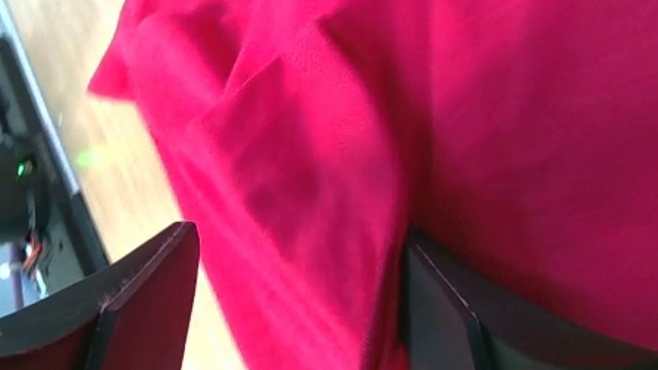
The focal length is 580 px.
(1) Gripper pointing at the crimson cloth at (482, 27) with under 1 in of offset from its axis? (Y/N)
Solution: N
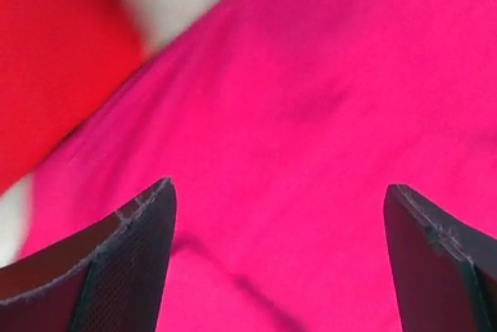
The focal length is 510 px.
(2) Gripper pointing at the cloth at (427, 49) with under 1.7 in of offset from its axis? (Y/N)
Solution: N
